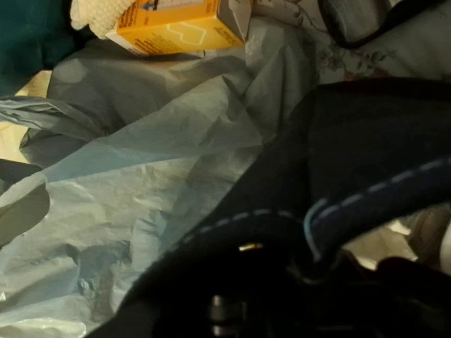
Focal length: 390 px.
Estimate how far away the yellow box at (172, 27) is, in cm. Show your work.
True span ≈ 12.3 cm
Opposite edges: (115, 27), (248, 27)
Span in pixels = 248 − 115 = 133 px
Depth = focal length × true span ÷ span in pixels = 390 × 12.3 ÷ 133 = 36.1 cm
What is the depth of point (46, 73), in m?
0.442
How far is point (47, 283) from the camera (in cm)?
26.5
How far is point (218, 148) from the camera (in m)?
0.320
